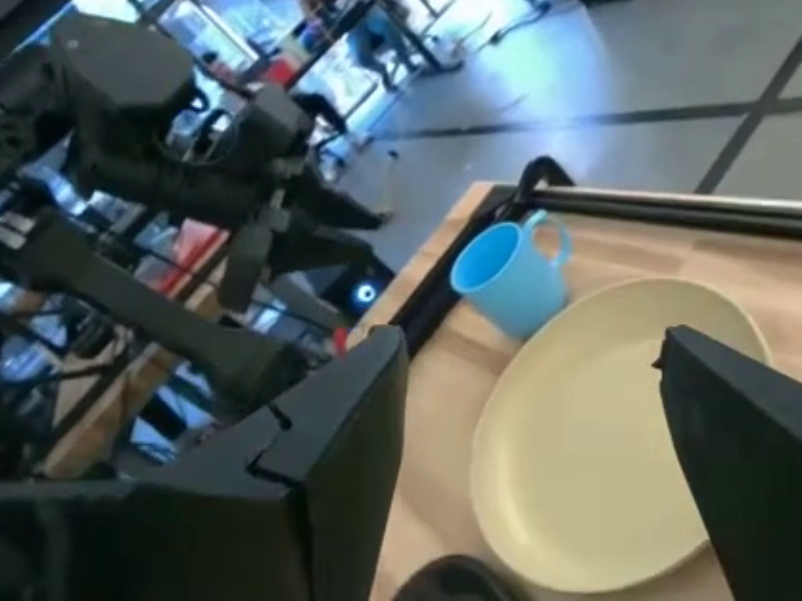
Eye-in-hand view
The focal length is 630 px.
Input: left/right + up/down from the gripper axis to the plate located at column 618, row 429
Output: Right: 91 mm, down: 252 mm.
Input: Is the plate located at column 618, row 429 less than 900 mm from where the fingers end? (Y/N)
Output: Y.
